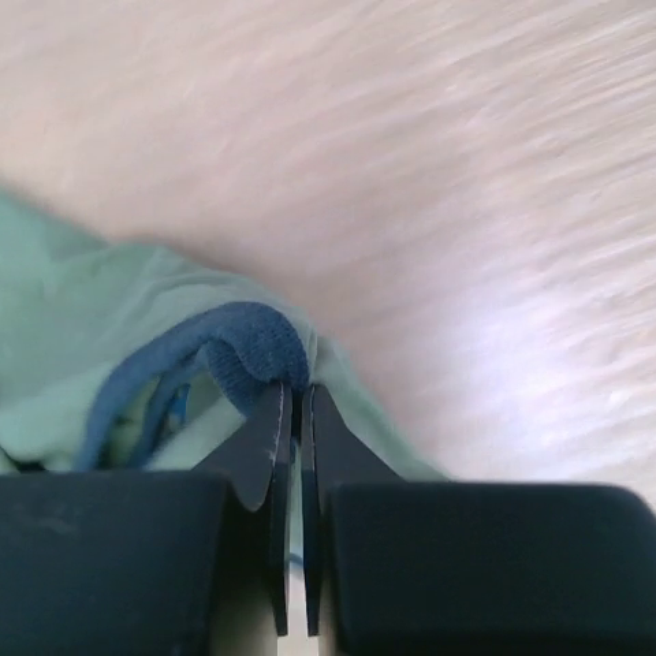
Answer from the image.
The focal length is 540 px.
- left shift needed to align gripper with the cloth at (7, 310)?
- yep
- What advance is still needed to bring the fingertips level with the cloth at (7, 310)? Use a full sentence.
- For the fingertips to be even with the cloth at (7, 310), the arm must advance 116 mm.
